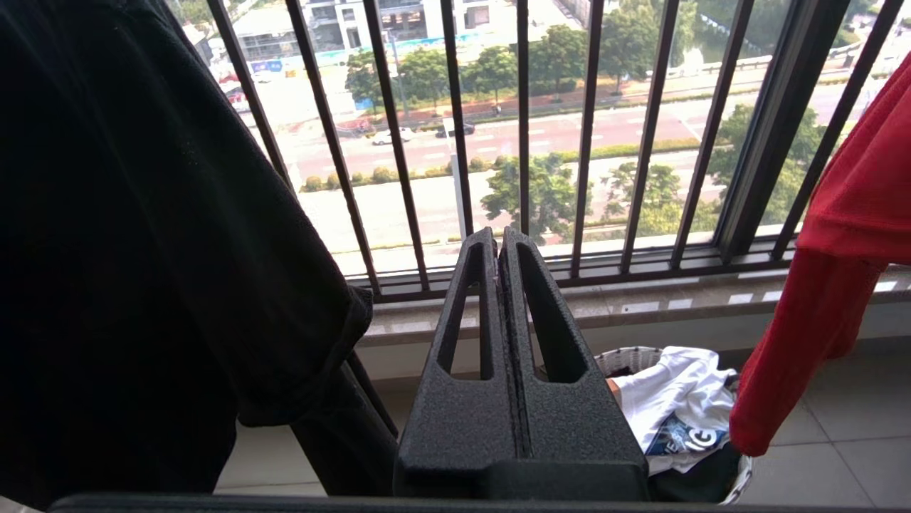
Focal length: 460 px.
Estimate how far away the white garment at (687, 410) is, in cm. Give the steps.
Real size ≈ 21.3 cm
Edges: (662, 352), (706, 455)
Size in pixels = √((706 - 662)² + (455 - 352)²) = 112 px
Depth = focal length × real size / size in pixels = 460 × 21.3 / 112 = 87.5 cm
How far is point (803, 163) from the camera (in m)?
1.036
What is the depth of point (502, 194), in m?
1.092
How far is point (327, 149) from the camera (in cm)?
101.5
